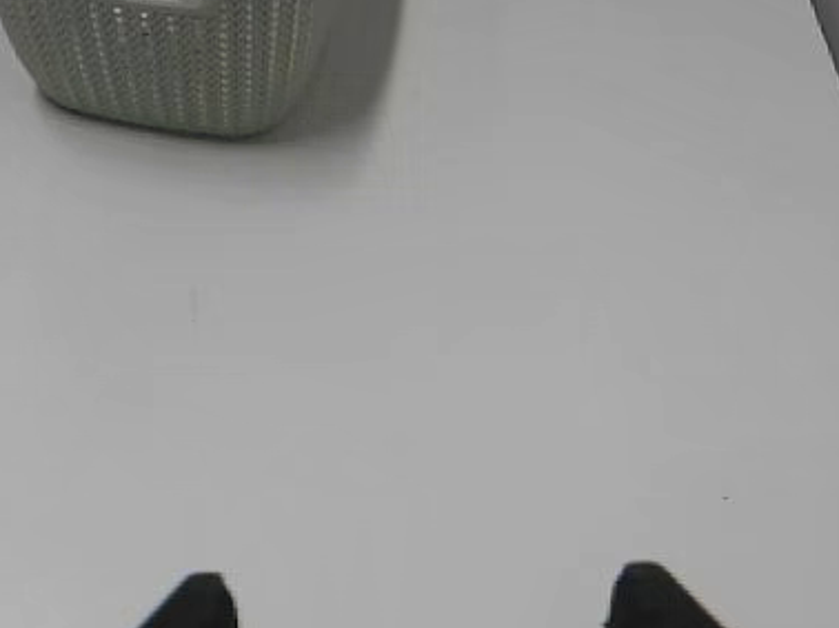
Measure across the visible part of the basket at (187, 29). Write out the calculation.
Physical span ≈ 13.3 cm
Edges: (7, 33), (325, 33)
Span in pixels = 325 - 7 = 318 px
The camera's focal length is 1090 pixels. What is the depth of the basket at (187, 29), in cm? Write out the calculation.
Distance from the camera = focal length * physical span / span in pixels = 1090 * 13.3 / 318 = 45.6 cm
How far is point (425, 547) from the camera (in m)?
0.38
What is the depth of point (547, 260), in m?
0.48
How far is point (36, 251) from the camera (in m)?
0.44
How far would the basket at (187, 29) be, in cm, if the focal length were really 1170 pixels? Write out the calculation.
Distance from the camera = focal length * physical span / span in pixels = 1170 * 13.3 / 318 = 48.9 cm
